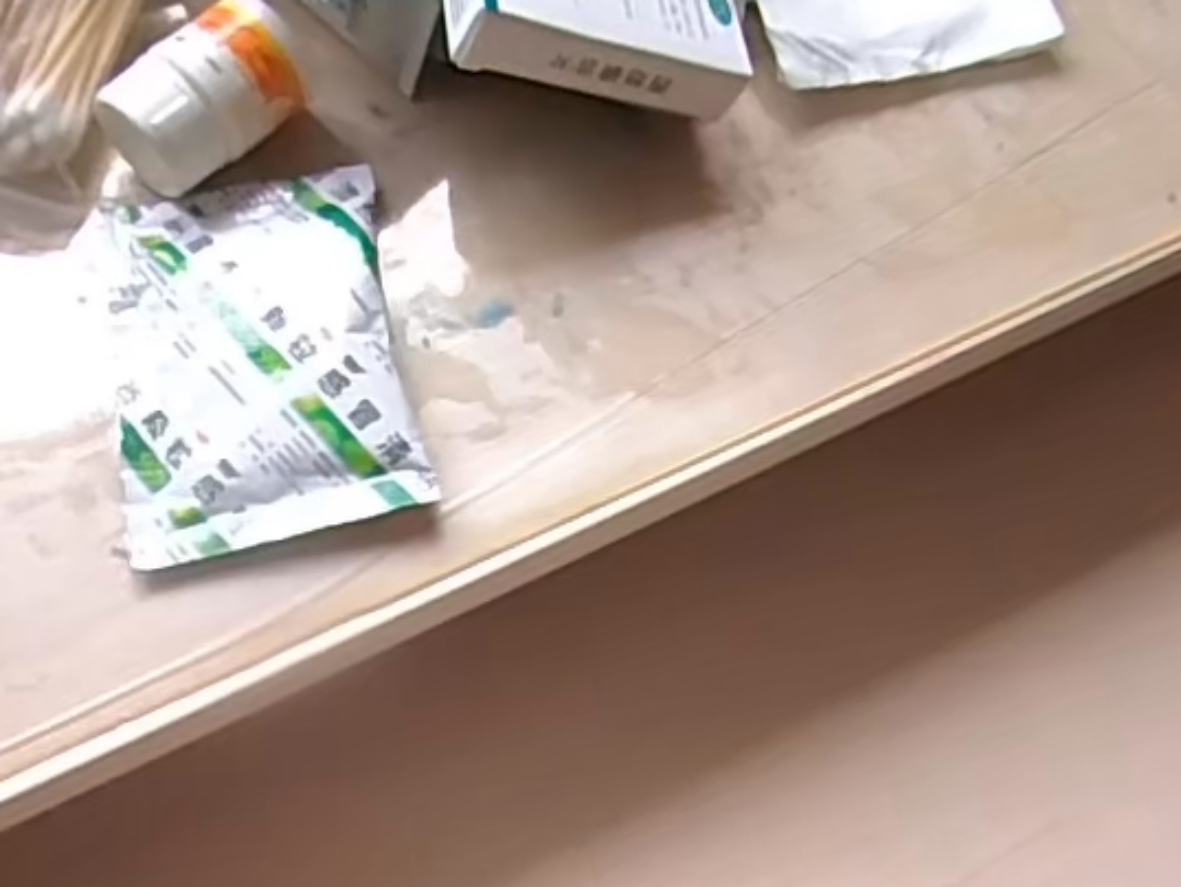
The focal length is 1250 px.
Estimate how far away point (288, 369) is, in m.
0.293
